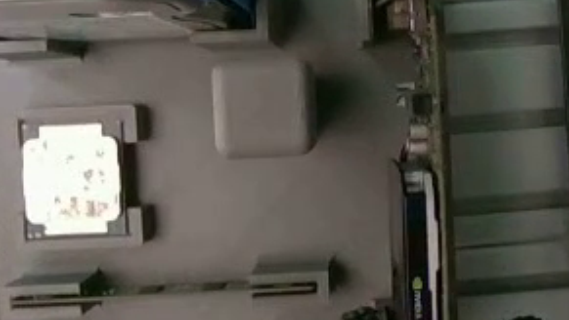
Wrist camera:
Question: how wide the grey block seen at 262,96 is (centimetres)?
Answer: ~2.9 centimeters

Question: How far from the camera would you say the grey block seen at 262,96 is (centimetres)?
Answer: ~22.3 centimeters

